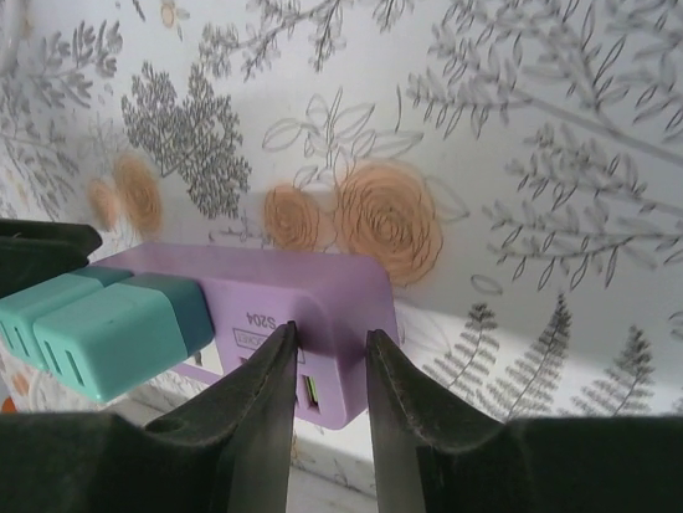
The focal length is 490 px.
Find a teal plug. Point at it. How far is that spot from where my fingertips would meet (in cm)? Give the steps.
Where the fingertips would meet: at (332, 338), depth ≈ 14.9 cm
Teal plug: at (104, 344), depth ≈ 14.7 cm
Ahead = object depth − fingertip depth = 14.7 − 14.9 = -0.2 cm
Right of the fingertips ≈ -6.9 cm
Down from the fingertips ≈ 0.2 cm
Total distance = √(ahead² + right² + down²) = √((-0.2)² + (-6.9)² + 0.2²) = 6.9 cm
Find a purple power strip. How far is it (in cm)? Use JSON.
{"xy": [337, 296], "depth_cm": 14.2}
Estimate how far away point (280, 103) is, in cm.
16.2
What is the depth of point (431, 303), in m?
0.152
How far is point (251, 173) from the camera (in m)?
0.183
